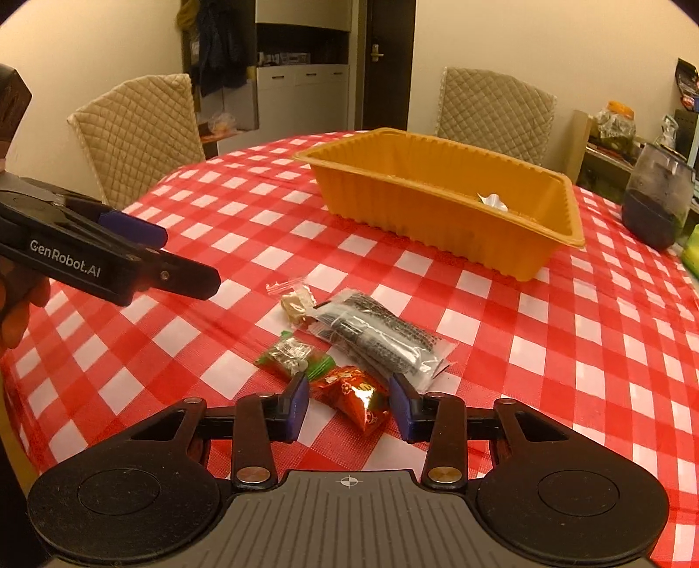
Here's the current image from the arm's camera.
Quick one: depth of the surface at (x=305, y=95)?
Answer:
Approximately 230.6 centimetres.
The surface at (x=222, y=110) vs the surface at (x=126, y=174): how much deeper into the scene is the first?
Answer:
Approximately 132.2 centimetres.
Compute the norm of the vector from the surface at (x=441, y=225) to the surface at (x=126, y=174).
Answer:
Approximately 91.2 centimetres.
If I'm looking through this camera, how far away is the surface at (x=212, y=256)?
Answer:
Approximately 27.9 centimetres.
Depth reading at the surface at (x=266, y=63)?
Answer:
Approximately 198.5 centimetres.
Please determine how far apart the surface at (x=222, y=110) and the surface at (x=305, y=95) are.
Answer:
Approximately 70.2 centimetres.
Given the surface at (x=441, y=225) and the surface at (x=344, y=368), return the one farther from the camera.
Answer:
The surface at (x=441, y=225).
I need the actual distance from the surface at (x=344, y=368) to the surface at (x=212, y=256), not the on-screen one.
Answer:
Approximately 17.8 centimetres.
